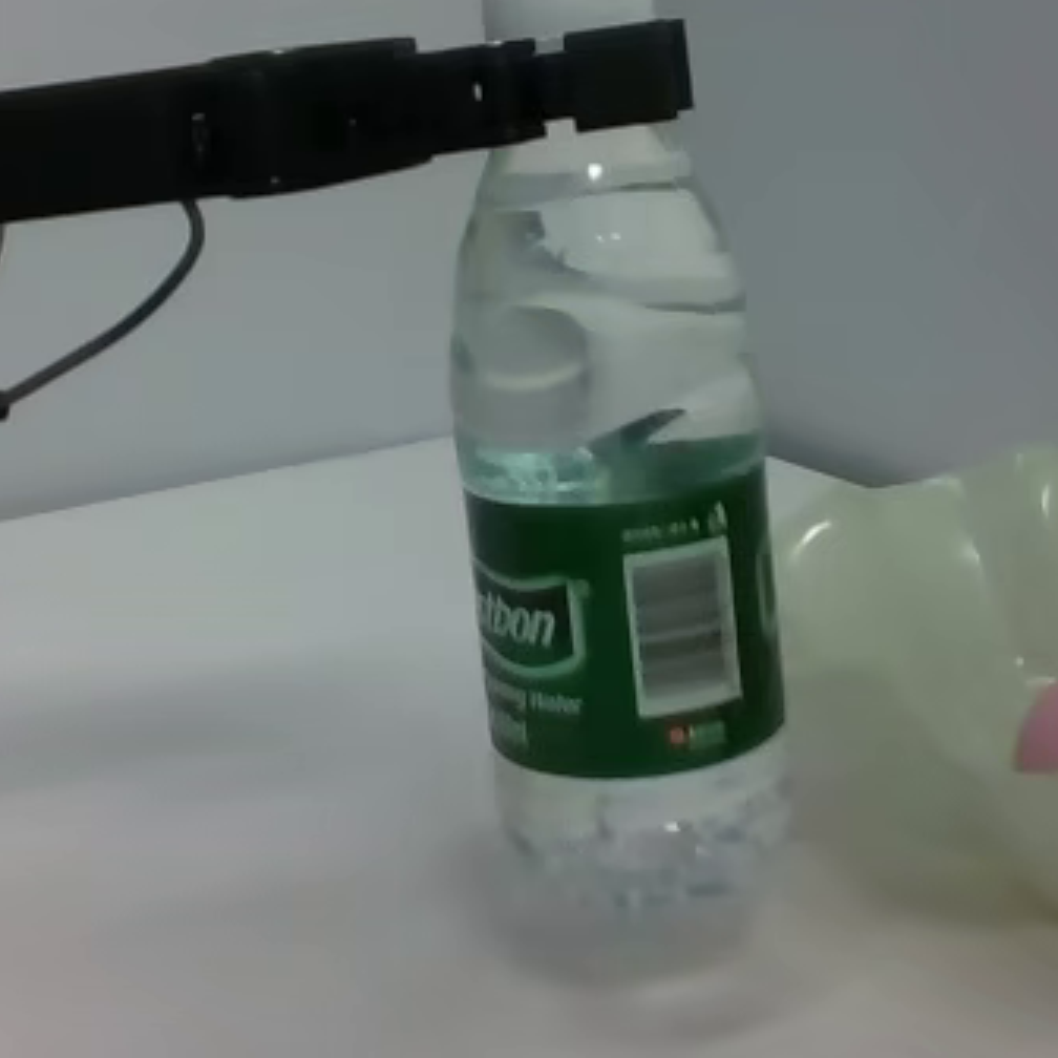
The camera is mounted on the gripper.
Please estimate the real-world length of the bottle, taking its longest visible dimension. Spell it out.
eighteen centimetres

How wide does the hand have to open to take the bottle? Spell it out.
six centimetres

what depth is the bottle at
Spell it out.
thirty-eight centimetres

